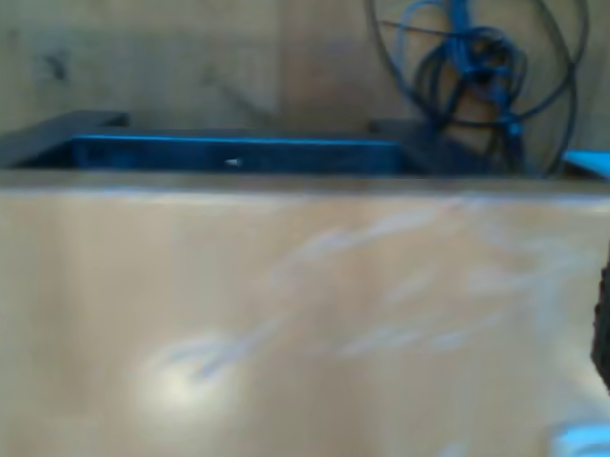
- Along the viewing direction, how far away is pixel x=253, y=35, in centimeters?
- I'd estimate 70.6 cm.
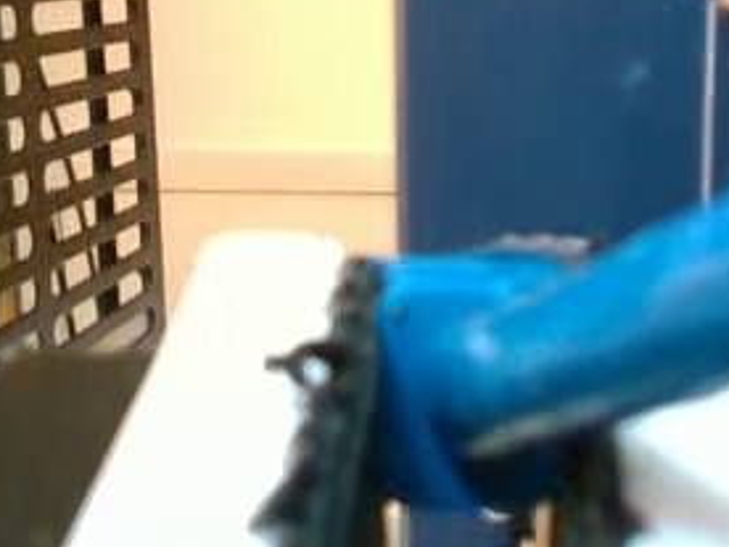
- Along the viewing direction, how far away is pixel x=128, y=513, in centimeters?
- I'd estimate 7.7 cm.
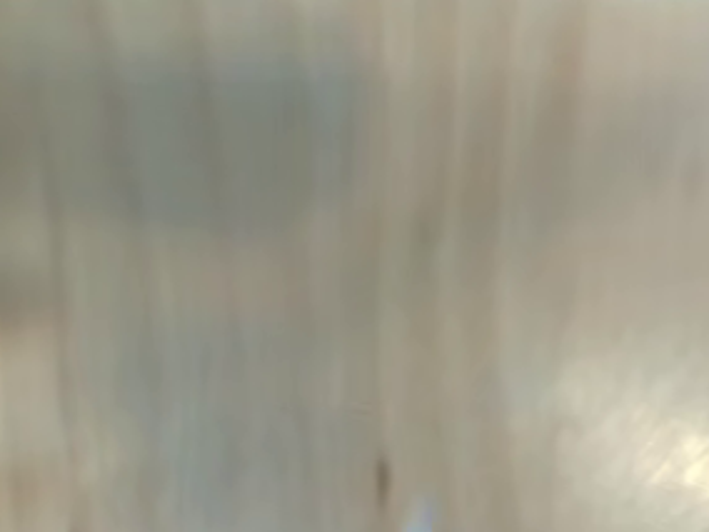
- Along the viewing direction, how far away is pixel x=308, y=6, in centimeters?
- I'd estimate 13.0 cm.
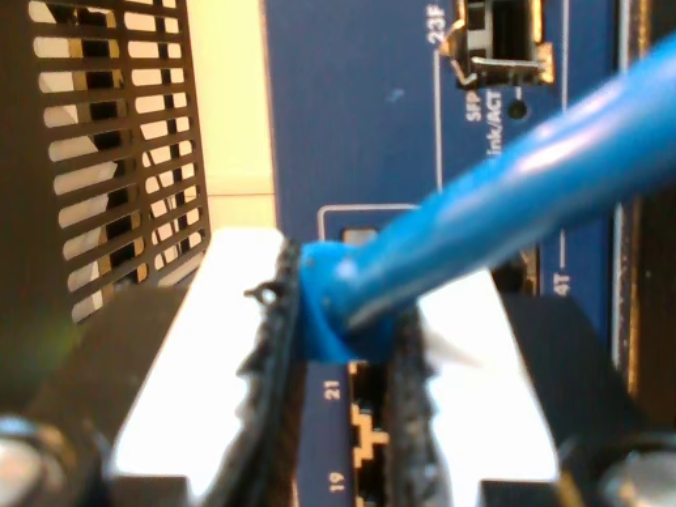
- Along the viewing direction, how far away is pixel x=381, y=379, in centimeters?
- I'd estimate 10.8 cm.
